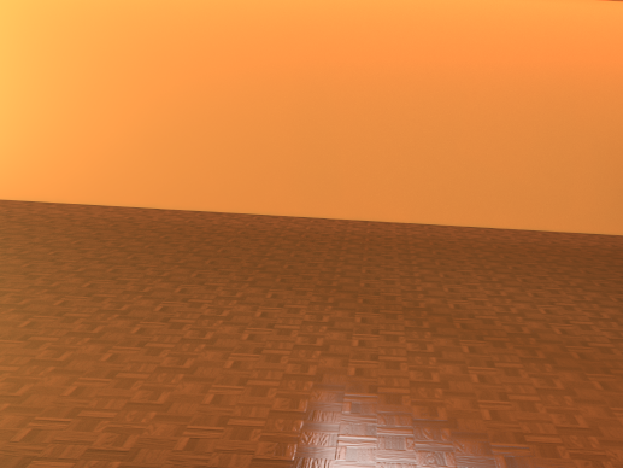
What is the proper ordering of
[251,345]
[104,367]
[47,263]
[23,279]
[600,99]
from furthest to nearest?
[600,99], [47,263], [23,279], [251,345], [104,367]

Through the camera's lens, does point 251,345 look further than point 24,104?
No

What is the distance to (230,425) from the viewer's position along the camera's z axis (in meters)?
3.06

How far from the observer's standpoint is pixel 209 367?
367 cm

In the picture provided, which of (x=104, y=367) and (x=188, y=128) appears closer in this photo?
(x=104, y=367)

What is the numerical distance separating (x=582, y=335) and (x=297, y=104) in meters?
4.06

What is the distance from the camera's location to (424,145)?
8.00 meters

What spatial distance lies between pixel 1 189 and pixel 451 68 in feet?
11.5

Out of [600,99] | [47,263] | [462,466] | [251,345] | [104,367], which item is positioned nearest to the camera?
[462,466]

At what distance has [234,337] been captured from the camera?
412cm

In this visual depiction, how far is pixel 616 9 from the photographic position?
7.77m

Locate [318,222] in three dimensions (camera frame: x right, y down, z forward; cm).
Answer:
(6, -9, 783)

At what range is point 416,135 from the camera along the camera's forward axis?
7.99 metres

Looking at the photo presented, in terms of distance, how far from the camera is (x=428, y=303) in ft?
16.3

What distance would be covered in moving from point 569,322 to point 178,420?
2.18 m

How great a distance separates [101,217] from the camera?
7487 mm

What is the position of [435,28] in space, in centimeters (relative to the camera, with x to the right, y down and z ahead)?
(93, -154, 788)

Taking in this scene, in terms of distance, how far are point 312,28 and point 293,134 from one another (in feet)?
2.66

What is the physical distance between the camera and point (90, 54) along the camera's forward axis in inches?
318

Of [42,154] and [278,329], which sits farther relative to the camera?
[42,154]

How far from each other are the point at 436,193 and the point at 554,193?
89 centimetres

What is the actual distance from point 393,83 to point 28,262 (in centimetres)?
339

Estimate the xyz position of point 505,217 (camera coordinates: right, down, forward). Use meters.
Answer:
(1.47, -0.12, 8.02)
